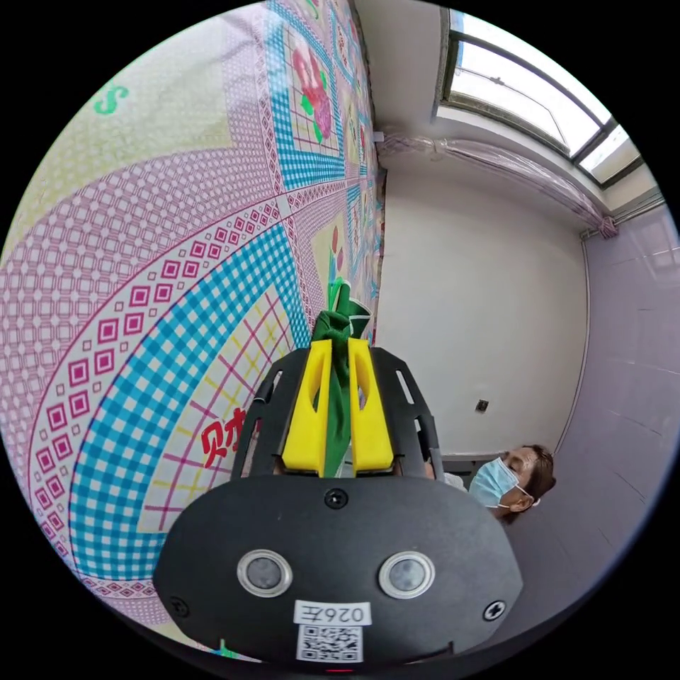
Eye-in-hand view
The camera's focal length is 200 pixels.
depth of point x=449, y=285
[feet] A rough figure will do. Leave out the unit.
5
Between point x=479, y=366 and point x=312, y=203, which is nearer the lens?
point x=312, y=203
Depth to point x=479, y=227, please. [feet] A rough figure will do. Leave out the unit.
5
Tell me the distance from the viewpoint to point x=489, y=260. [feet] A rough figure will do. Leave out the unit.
5
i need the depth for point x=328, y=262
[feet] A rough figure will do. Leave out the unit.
1
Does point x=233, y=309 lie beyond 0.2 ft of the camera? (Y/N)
Y
